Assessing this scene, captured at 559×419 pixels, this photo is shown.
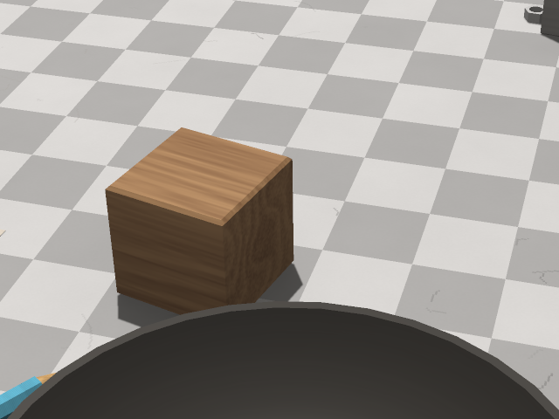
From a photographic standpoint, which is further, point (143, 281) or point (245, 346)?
point (143, 281)

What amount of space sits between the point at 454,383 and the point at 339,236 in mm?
113

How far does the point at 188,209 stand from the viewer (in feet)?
1.235

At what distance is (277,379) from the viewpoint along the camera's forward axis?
0.351 m

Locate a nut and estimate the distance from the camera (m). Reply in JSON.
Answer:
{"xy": [534, 14], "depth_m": 0.580}

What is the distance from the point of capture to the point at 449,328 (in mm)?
395

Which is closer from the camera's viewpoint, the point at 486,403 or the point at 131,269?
the point at 486,403

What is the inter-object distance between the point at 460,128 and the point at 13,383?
0.219m

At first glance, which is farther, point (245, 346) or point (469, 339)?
point (469, 339)

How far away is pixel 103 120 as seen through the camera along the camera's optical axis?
0.512m

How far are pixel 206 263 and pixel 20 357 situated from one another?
0.219ft

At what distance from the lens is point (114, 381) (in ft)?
1.110

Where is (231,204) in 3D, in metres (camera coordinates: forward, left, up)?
(0.378, 0.015, 0.001)

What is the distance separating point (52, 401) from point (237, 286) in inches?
3.36

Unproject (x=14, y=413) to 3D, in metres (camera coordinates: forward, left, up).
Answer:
(0.317, 0.069, -0.053)

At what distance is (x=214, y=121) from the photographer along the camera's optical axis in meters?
0.510

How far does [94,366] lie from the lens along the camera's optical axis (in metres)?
0.335

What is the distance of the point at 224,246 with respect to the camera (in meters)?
0.376
